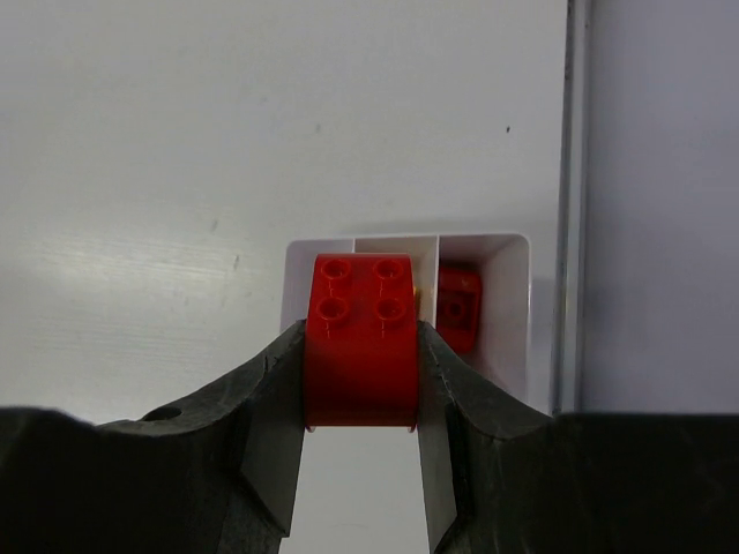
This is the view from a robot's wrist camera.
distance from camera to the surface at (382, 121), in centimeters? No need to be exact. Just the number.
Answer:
40
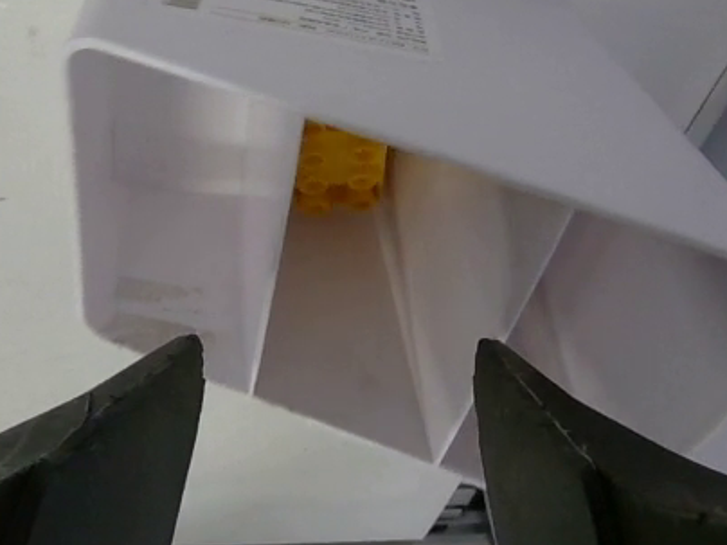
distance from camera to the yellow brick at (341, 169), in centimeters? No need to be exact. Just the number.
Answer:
23
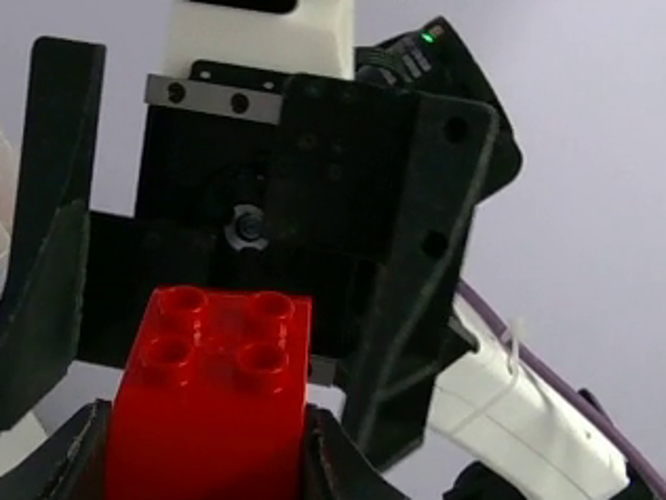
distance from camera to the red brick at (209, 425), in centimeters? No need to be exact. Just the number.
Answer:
13
